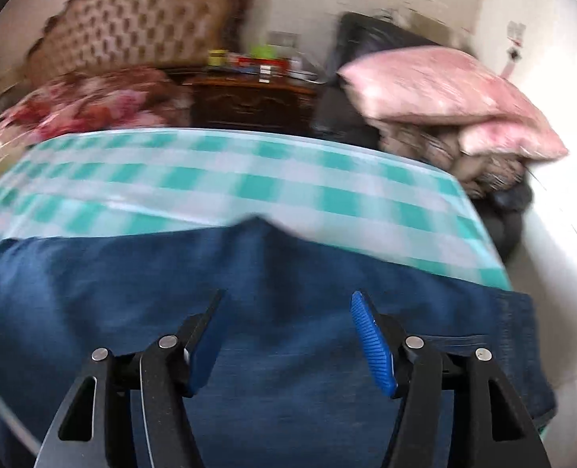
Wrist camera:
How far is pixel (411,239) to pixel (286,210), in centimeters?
16.3cm

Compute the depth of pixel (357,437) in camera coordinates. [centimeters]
12.7cm

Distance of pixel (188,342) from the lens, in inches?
2.9in

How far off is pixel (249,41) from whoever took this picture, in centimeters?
105.0cm

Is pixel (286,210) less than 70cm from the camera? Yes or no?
yes

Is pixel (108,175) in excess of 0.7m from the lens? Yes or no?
no

